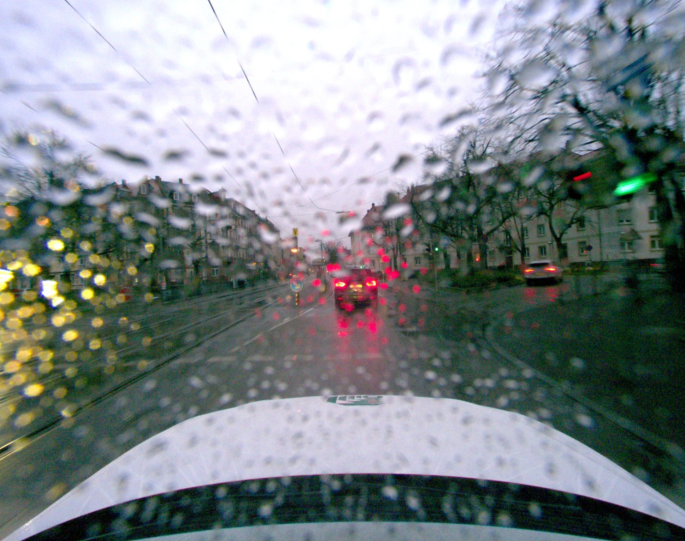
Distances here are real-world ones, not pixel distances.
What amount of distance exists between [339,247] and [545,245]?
4187 centimetres

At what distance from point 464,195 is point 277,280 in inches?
550

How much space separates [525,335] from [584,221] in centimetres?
4255

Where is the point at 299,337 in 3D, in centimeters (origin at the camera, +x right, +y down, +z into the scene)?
(-99, 152, 795)

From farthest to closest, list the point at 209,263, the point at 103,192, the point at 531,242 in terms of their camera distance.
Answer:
the point at 209,263 > the point at 531,242 > the point at 103,192

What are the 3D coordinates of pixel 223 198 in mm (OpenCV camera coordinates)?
(-24147, -14376, 69799)

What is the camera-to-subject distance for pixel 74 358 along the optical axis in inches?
582

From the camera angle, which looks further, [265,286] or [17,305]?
[17,305]

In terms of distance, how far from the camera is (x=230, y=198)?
2936 inches

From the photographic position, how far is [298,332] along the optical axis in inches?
342

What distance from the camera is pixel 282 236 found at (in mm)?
17031

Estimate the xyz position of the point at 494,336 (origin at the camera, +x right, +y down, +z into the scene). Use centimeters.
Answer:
(325, 139, 726)

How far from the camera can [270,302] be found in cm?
1601

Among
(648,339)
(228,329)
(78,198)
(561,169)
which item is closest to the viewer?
(561,169)

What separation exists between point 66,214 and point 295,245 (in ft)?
84.5

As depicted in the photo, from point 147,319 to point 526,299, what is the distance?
1668cm

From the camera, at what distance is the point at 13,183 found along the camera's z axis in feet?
81.5

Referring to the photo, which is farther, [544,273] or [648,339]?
[544,273]

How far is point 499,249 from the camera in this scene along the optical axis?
54363 millimetres

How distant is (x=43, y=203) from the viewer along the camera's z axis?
929 inches

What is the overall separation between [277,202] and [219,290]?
17.3 meters

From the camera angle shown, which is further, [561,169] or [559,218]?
[559,218]

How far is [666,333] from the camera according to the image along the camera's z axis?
5970 mm
